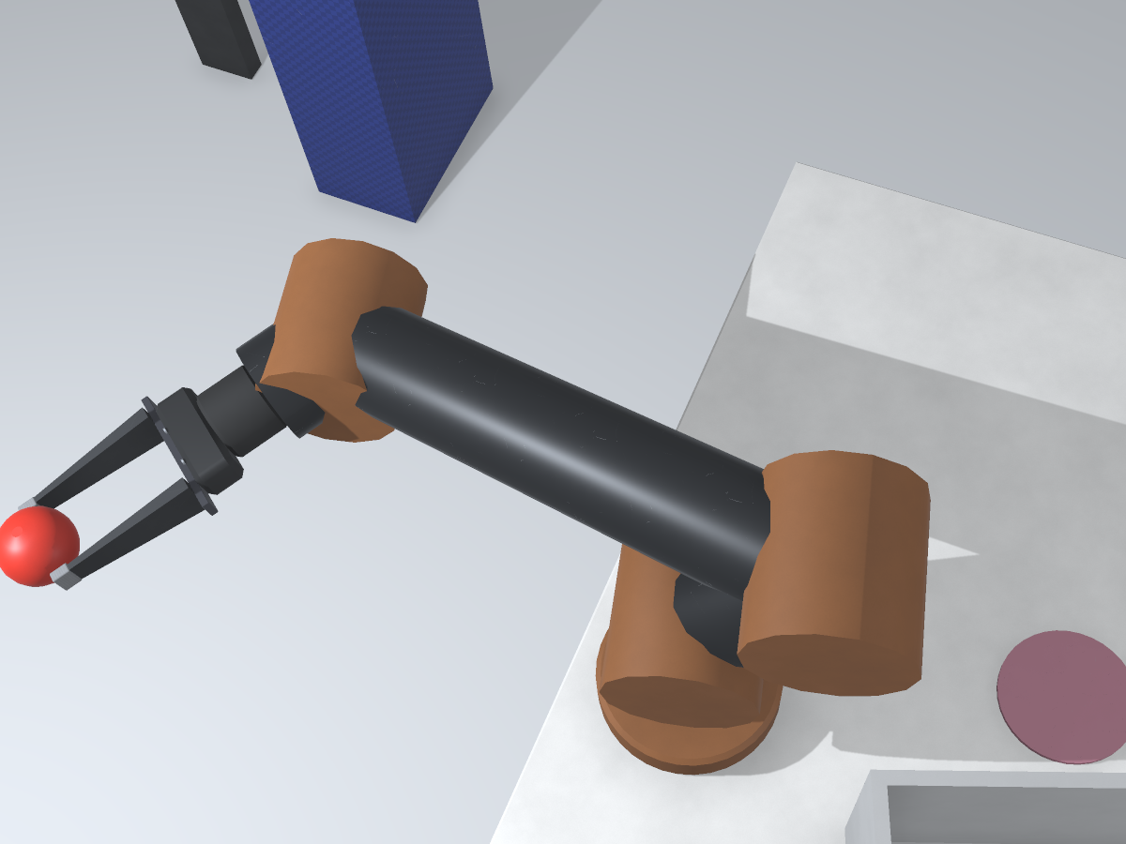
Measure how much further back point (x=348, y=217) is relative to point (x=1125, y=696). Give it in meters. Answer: 1.135
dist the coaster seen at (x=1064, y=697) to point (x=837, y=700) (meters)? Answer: 0.170
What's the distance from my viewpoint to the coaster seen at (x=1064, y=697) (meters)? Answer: 1.104
